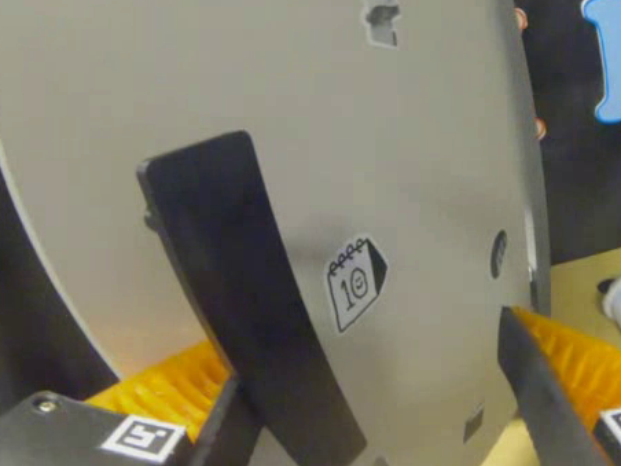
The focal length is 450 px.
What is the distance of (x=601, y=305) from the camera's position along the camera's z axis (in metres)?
0.743

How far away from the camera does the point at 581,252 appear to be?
928 millimetres

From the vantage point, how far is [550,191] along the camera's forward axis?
863 mm

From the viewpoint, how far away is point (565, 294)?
83.3 centimetres

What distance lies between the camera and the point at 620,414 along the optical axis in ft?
0.243

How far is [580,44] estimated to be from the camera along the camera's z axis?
0.677 meters

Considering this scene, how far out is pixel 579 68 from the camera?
704mm
